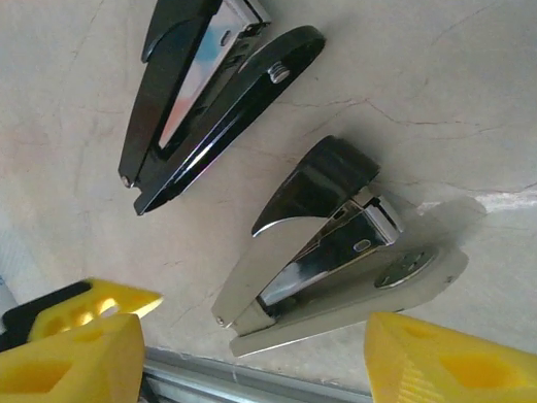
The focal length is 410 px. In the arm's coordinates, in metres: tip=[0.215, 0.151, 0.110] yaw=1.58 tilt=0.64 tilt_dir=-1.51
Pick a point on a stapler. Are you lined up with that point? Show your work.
Stapler: at (324, 263)
Going straight down, the gripper lands at: (398, 172)
Offset right in the image ≈ -0.019 m
Offset up in the image ≈ -0.041 m
Image right, in the arm's axes = (cos(yaw), sin(yaw)) = (cos(1.58), sin(1.58)) = (-0.009, 1.000)
Image up, in the arm's axes = (-sin(yaw), cos(yaw)) = (-1.000, -0.009)
Move = offset right × image right + offset up × image up = -0.019 × (-0.009, 1.000) + (-0.041) × (-1.000, -0.009) = (0.041, -0.019) m
Goal = tip + move = (0.215, 0.151) + (0.041, -0.019) = (0.256, 0.132) m
Distance to move = √(0.041² + (-0.019)²) = 0.045 m
Lined up (within 0.02 m)? 0.045 ≥ 0.02, so no
